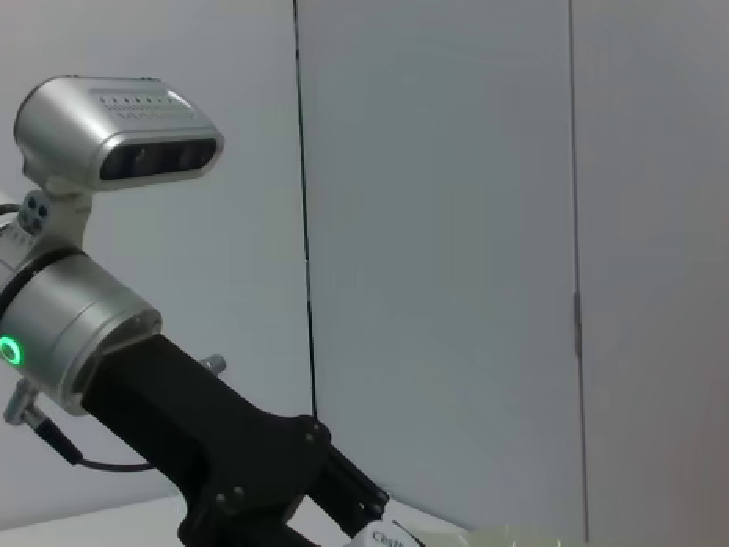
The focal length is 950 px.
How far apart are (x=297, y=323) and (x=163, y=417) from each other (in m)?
0.65

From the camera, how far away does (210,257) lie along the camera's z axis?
3.197ft

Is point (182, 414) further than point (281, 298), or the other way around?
point (281, 298)

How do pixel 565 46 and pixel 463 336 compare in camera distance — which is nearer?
pixel 565 46

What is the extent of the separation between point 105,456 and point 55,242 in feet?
1.87

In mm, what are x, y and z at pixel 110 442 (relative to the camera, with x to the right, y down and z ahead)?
(-251, 168, 935)

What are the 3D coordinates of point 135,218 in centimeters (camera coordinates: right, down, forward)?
(-22.6, -5.4, 93.2)

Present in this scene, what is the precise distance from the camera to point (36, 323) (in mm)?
397

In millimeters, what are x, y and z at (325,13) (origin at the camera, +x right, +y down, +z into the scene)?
(-40, -263, 956)

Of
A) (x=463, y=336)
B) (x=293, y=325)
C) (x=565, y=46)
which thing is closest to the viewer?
(x=565, y=46)

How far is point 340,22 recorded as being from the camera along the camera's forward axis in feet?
3.07

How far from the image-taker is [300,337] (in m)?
1.03

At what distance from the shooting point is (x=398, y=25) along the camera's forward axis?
855 millimetres

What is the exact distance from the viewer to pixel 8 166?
86.8 cm

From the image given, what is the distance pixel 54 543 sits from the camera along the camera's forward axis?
829mm

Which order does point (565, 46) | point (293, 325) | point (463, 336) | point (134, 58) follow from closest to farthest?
point (565, 46), point (463, 336), point (134, 58), point (293, 325)

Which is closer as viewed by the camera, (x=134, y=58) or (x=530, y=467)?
(x=530, y=467)

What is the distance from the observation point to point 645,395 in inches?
25.79

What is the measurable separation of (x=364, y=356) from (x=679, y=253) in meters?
0.40

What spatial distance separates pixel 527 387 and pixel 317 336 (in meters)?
0.33

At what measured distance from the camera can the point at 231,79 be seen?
0.97 metres

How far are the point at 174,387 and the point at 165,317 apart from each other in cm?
57.2
